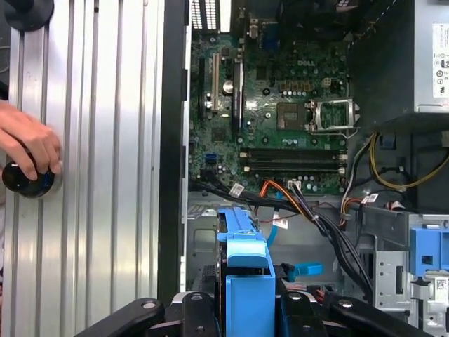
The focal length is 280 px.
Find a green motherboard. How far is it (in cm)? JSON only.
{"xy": [287, 77], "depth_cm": 42.6}
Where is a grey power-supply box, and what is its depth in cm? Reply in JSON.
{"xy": [398, 56], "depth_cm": 31.3}
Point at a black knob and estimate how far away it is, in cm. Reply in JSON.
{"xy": [16, 182], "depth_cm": 39.0}
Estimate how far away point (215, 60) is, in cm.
41.5
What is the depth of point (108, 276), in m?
0.439
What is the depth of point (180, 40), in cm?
27.0
